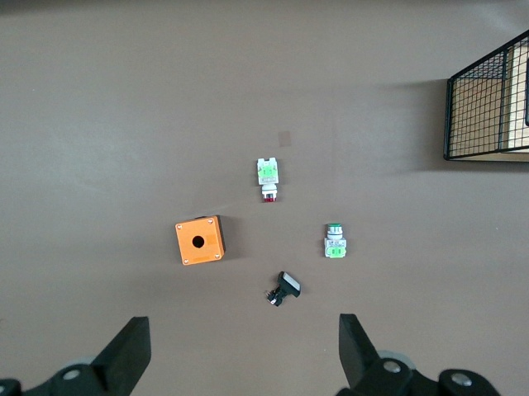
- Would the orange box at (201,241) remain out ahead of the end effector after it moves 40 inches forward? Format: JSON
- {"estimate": false}
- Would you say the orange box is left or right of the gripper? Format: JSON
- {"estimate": "left"}
